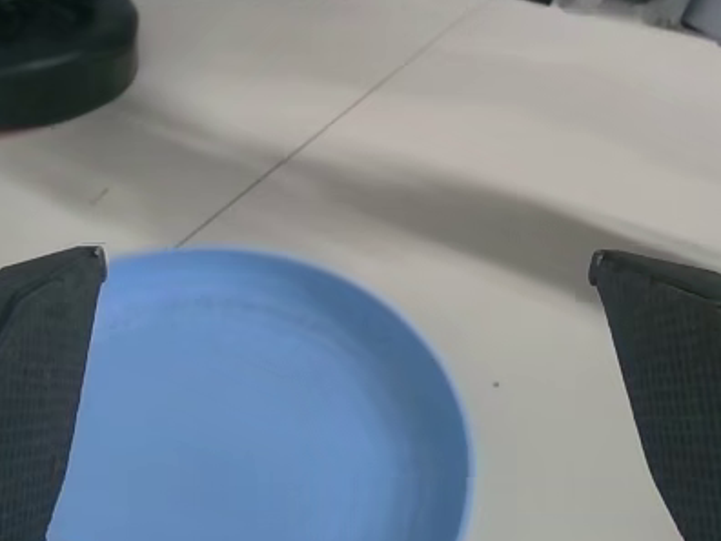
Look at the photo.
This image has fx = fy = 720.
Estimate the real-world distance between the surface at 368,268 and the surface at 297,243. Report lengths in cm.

4.0

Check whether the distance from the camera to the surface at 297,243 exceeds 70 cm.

No.

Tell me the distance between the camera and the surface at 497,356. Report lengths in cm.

32.4

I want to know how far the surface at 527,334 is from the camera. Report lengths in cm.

33.4

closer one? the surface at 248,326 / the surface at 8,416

surface at 8,416

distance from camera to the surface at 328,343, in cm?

29.7

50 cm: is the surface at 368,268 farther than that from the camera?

No.

